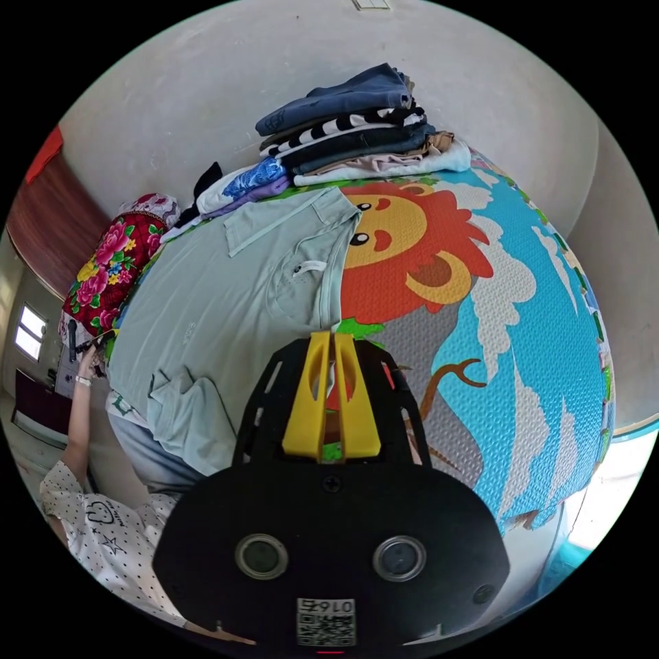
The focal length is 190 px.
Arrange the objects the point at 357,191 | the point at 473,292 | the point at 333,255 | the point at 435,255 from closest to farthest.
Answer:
the point at 473,292, the point at 435,255, the point at 333,255, the point at 357,191

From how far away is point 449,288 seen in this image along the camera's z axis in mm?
235

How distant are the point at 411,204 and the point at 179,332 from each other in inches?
23.71

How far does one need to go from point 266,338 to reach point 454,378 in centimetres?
26.1

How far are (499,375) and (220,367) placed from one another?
1.317ft

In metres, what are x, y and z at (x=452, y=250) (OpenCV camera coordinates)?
(0.196, -0.135, 0.260)

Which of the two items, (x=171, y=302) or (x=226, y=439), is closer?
(x=226, y=439)

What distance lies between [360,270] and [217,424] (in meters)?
0.324

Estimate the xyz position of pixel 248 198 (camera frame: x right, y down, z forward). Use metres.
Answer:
(-0.311, -0.509, 0.589)

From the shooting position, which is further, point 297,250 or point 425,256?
point 297,250

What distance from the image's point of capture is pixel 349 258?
1.019ft

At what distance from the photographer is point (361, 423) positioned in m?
0.066

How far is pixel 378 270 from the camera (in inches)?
11.11

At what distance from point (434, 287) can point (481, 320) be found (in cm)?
7.8

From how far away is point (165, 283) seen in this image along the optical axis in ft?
1.814

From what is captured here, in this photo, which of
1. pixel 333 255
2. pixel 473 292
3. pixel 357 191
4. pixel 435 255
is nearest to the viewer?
pixel 473 292

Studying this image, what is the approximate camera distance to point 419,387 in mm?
197

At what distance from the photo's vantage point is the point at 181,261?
1.916 ft

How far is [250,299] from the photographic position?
0.338 m

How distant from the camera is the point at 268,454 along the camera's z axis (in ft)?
0.184

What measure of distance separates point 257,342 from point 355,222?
28.8 centimetres

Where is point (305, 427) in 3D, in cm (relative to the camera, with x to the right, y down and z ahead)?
(-0.9, 3.4, 6.5)

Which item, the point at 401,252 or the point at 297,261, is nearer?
the point at 401,252
